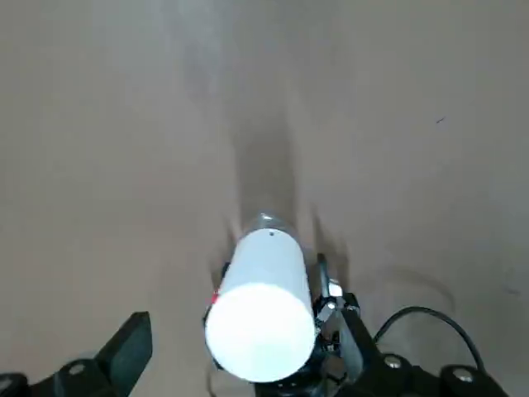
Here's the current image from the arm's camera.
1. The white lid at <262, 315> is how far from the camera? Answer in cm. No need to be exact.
Roughly 16 cm.
